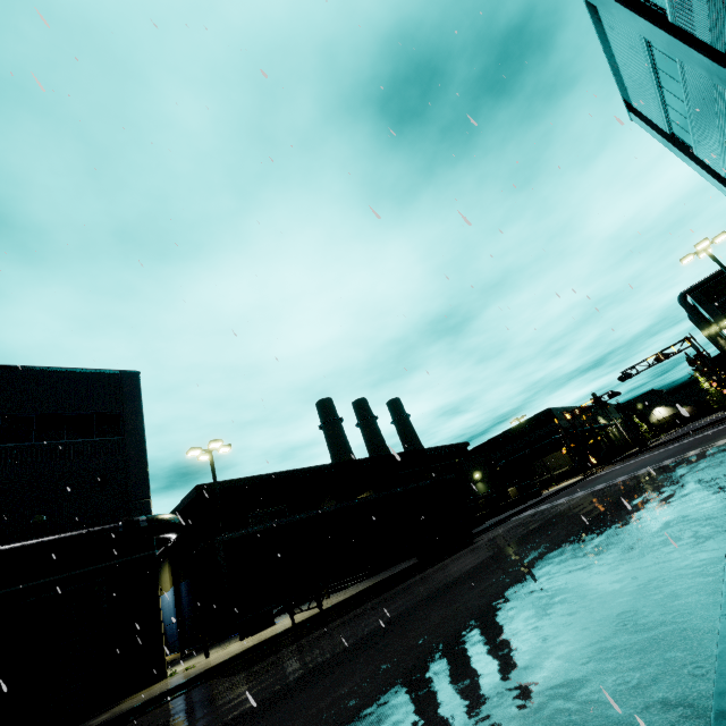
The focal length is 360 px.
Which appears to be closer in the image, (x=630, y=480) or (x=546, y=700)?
(x=546, y=700)

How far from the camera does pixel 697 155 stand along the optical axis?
15.6 m

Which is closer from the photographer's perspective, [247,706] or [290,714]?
[290,714]

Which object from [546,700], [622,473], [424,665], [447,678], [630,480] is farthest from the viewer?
[622,473]

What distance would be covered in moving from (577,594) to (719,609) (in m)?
2.43

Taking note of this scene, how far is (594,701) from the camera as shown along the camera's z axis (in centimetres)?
313

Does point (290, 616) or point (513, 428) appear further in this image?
point (513, 428)

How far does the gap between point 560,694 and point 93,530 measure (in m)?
17.9

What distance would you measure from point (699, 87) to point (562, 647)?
53.4 ft

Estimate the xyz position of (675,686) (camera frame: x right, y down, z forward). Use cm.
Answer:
(250, 259, 291)

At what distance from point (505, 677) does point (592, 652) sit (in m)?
1.01

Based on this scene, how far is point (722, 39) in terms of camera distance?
8977mm

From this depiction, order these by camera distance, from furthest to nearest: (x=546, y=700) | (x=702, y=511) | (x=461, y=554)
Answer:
(x=461, y=554), (x=702, y=511), (x=546, y=700)

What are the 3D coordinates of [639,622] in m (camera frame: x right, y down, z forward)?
(3.17, 2.98, 4.17)

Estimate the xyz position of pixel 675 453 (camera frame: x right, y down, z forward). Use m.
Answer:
(22.53, 6.50, 26.17)

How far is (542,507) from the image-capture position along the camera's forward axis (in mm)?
26719

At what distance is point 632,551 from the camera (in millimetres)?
6945

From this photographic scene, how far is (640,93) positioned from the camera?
1560 cm

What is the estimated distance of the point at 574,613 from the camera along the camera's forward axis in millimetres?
5188

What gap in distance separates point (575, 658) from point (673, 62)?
17250 mm

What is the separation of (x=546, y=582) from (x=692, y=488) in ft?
22.9

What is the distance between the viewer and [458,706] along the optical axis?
3.97 meters

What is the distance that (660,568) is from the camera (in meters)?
5.50
